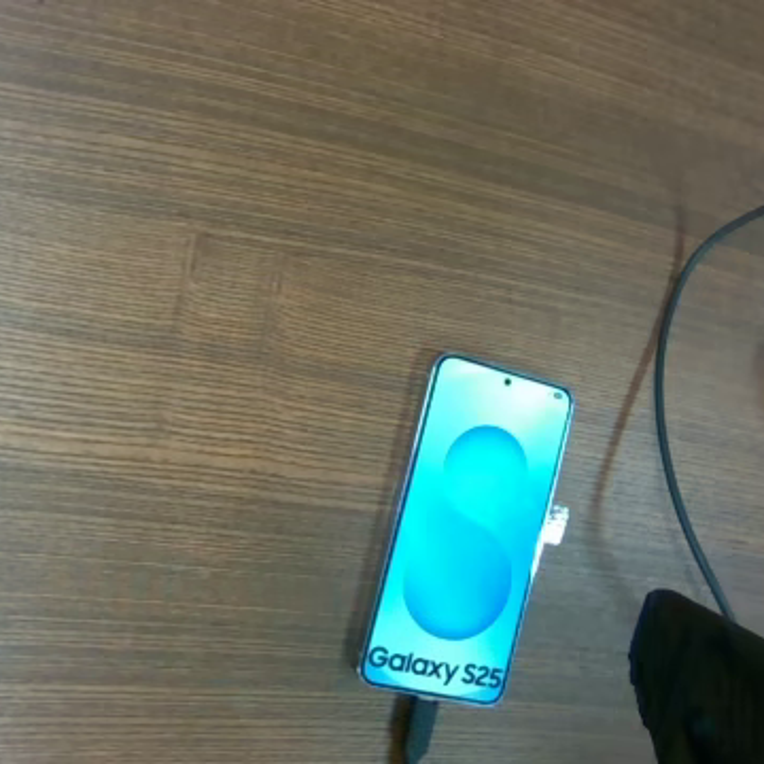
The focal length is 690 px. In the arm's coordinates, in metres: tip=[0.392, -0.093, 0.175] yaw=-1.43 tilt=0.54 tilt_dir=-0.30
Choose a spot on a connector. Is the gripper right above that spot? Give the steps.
Connector: at (414, 731)
Going straight down, the gripper lands at: (189, 478)
Gap right in the picture ≈ 0.099 m
Gap up in the picture ≈ -0.112 m
Picture right, in the arm's axes = (cos(yaw), sin(yaw)) = (cos(-1.43), sin(-1.43)) = (0.140, -0.990)
Picture up, in the arm's axes = (-sin(yaw), cos(yaw)) = (0.990, 0.140)
Move = gap right × picture right + gap up × picture up = 0.099 × (0.140, -0.990) + (-0.112) × (0.990, 0.140) = (-0.097, -0.114) m
New position = tip + move = (0.392, -0.093) + (-0.097, -0.114) = (0.295, -0.207) m
Distance to move = √((-0.097)² + (-0.114)²) = 0.150 m
Lined up (within 0.02 m)? 0.150 ≥ 0.02, so no
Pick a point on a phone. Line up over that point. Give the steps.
Phone: at (465, 529)
Going straight down, the gripper lands at: (189, 478)
Gap right in the picture ≈ 0.119 m
Gap up in the picture ≈ -0.024 m
Picture right, in the arm's axes = (cos(yaw), sin(yaw)) = (cos(-1.43), sin(-1.43)) = (0.140, -0.990)
Picture up, in the arm's axes = (-sin(yaw), cos(yaw)) = (0.990, 0.140)
Move = gap right × picture right + gap up × picture up = 0.119 × (0.140, -0.990) + (-0.024) × (0.990, 0.140) = (-0.007, -0.121) m
New position = tip + move = (0.392, -0.093) + (-0.007, -0.121) = (0.385, -0.214) m
Distance to move = √((-0.007)² + (-0.121)²) = 0.121 m
Lined up before the move (within 0.02 m)? 0.121 ≥ 0.02, so no
